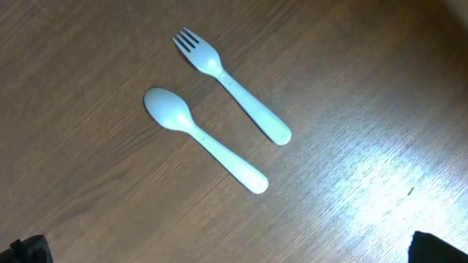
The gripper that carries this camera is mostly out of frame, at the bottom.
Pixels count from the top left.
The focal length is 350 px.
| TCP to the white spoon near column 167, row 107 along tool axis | 257 mm |
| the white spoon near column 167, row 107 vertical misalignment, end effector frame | down: 58 mm |
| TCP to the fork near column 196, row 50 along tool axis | 279 mm |
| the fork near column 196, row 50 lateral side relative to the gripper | left |
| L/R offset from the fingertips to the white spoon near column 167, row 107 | left: 56 mm |
